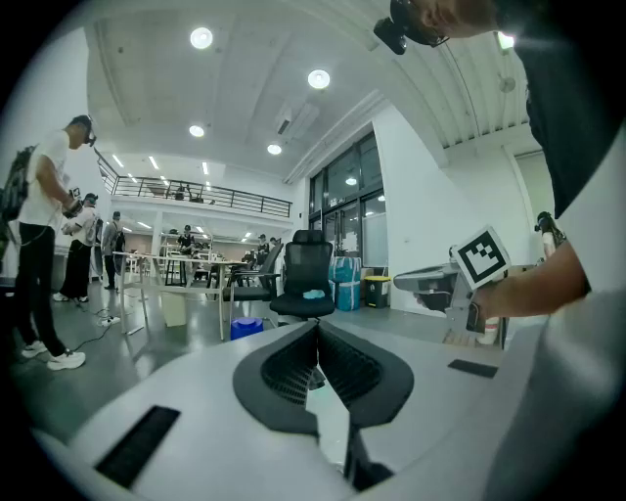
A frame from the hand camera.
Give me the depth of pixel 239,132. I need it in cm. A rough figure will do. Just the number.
388

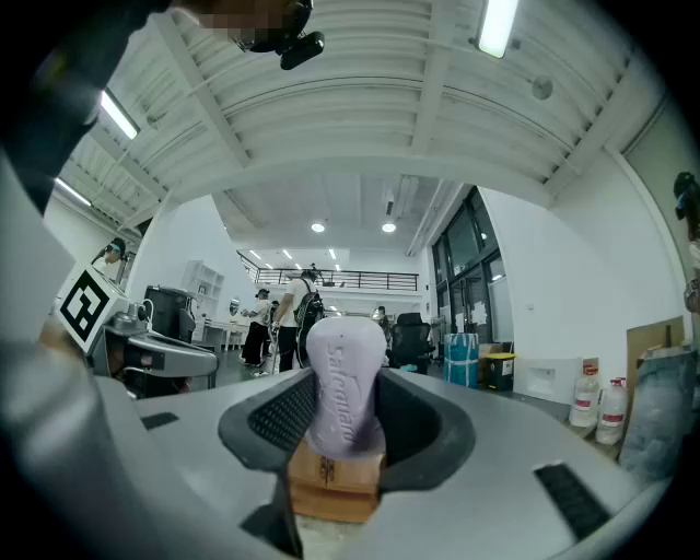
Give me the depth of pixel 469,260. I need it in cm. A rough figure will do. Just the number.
346

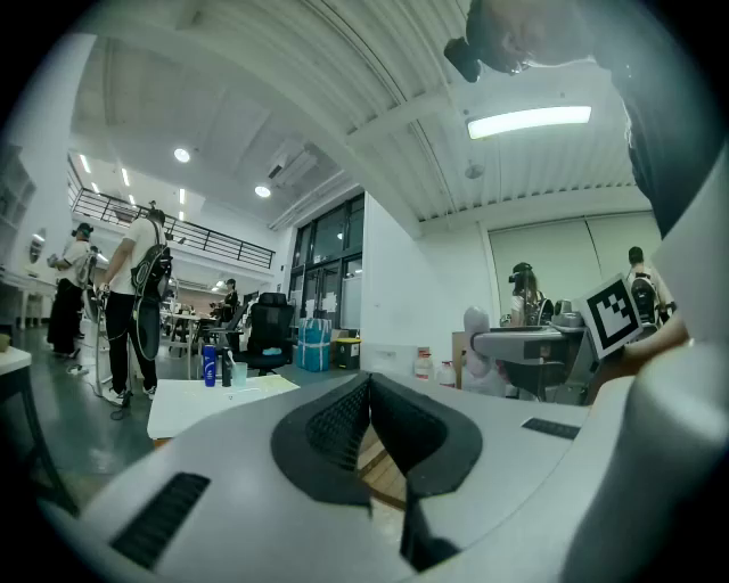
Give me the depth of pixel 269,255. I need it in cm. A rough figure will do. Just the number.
582

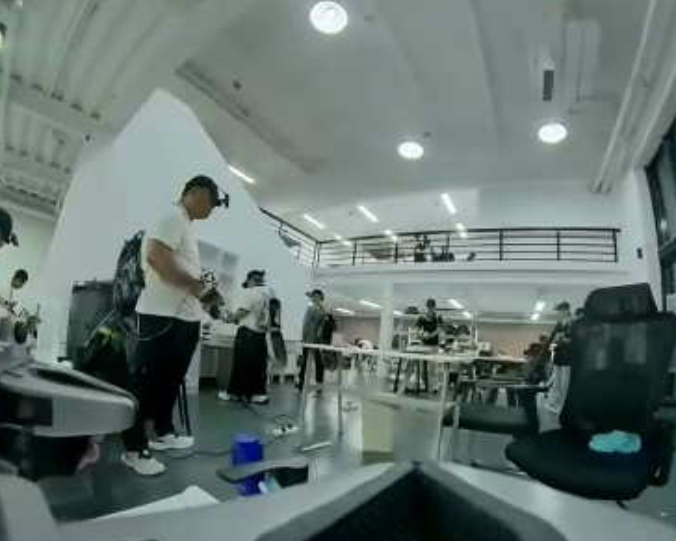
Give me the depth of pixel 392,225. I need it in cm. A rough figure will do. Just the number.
710

